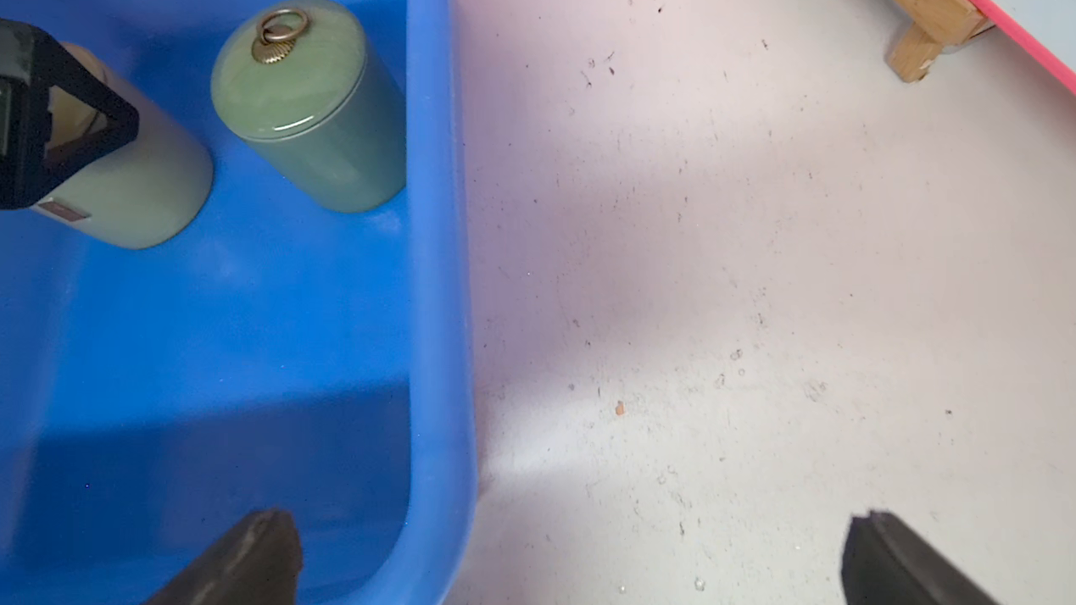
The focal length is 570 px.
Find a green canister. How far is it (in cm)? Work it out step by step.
Pixel: (305, 93)
Opposite edges: (254, 148), (386, 68)
Span in pixels = sqrt((386 - 254)^2 + (148 - 68)^2) = 154 px
Actual span ≈ 7.4 cm
Distance from the camera = focal length * actual span / span in pixels = 570 * 7.4 / 154 = 27.4 cm
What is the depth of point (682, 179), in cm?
33.0
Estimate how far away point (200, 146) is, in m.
0.37
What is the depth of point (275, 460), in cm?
29.3
